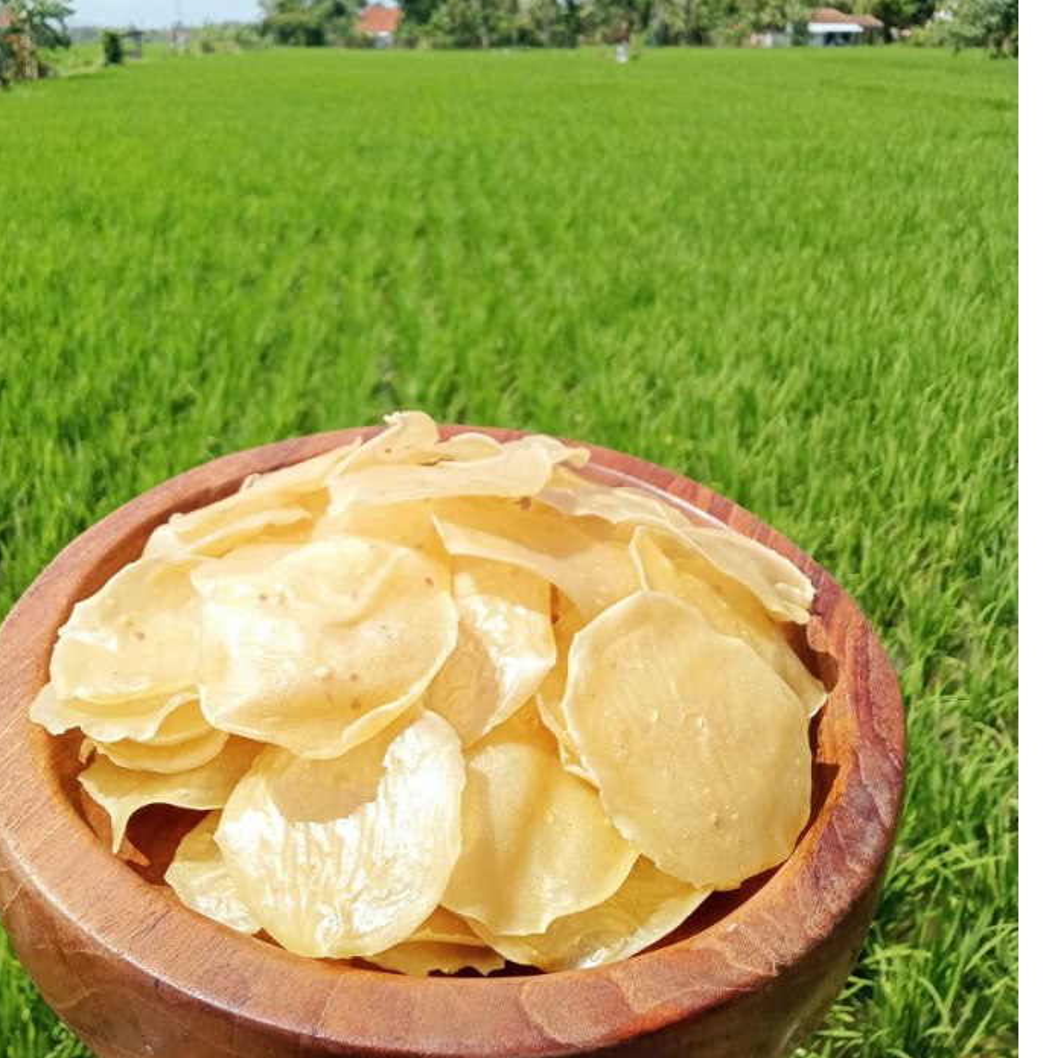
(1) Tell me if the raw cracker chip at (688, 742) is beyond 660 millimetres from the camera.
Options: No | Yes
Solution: No
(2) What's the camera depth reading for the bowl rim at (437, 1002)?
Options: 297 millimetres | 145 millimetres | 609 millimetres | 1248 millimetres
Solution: 297 millimetres
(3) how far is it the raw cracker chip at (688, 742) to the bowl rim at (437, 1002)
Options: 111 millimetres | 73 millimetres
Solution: 73 millimetres
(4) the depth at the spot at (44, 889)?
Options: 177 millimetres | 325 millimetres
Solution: 325 millimetres
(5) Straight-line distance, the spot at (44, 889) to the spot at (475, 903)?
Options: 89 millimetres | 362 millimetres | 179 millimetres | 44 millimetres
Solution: 89 millimetres
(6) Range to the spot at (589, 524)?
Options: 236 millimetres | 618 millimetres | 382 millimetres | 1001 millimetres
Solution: 382 millimetres
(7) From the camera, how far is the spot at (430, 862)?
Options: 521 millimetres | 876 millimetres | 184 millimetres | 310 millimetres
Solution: 310 millimetres
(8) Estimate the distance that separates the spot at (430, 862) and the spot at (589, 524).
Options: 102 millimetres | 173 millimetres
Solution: 102 millimetres
